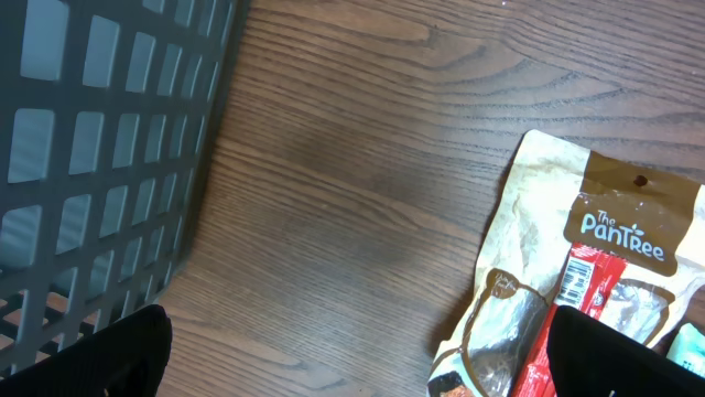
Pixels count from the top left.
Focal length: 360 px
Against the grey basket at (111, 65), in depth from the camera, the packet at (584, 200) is farther.
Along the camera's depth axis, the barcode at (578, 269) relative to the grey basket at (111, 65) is farther.
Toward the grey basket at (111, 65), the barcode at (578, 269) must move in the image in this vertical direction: up.
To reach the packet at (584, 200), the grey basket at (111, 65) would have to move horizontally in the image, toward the right.
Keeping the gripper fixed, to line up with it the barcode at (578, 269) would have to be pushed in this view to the left.
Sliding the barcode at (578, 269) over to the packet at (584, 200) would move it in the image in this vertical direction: up.
